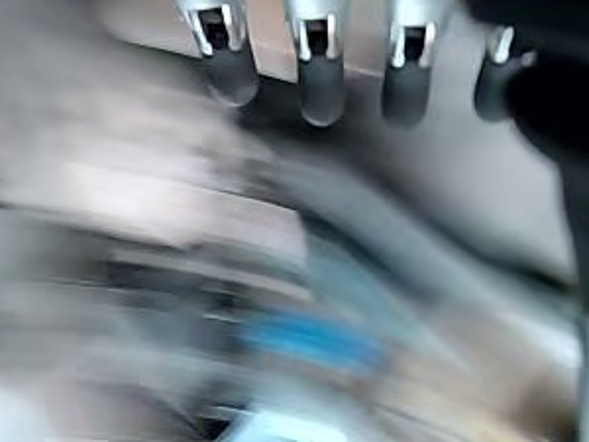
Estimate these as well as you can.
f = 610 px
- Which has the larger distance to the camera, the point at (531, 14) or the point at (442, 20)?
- The point at (442, 20).
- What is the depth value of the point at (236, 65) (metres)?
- 0.166 metres.
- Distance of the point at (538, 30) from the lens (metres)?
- 0.055 metres.
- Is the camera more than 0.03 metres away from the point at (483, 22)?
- Yes.
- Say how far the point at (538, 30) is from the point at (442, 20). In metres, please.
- 0.065 metres.
